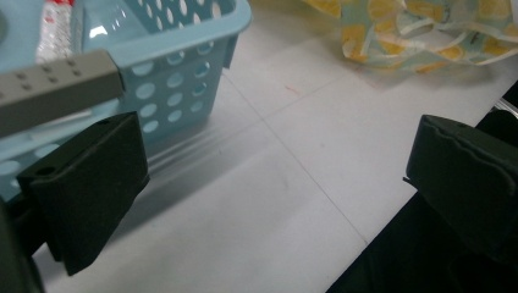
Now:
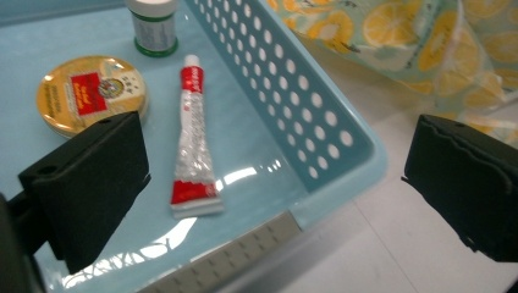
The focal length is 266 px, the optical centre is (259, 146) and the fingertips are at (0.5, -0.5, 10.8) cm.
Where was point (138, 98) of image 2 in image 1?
out of view
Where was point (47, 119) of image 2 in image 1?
out of view
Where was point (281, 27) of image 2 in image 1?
out of view
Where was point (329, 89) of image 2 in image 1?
out of view
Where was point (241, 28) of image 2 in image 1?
out of view
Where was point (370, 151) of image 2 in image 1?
[231, 9]
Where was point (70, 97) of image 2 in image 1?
out of view
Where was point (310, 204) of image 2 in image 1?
[136, 44]
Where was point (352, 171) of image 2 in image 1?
[202, 21]
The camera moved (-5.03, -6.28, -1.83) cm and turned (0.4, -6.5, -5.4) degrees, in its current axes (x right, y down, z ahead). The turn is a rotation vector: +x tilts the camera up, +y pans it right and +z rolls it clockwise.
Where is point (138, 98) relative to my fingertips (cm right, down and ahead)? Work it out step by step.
In image 1: out of view, so can't triangulate
Depth: about 19.3 cm
Right of the camera = (x - centre x) * depth / focal length = (138 - 259) * 19.3 / 266 = -8.8 cm
Down from the camera = (y - centre y) * depth / focal length = (98 - 146) * 19.3 / 266 = -3.5 cm
From the fingertips = (right, down, depth) - fingertips = (-8.8, -3.5, 19.3) - (0.5, -0.5, 10.8) = (-9.3, -3.0, 8.5) cm
Between the fingers? no
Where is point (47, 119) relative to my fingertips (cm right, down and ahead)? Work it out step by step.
In image 1: out of view, so can't triangulate
Depth: about 17.3 cm
Right of the camera: about -14.0 cm
Down from the camera: about -1.8 cm
From the fingertips = (right, down, depth) - fingertips = (-14.0, -1.8, 17.3) - (0.5, -0.5, 10.8) = (-14.5, -1.3, 6.5) cm
Between the fingers? no
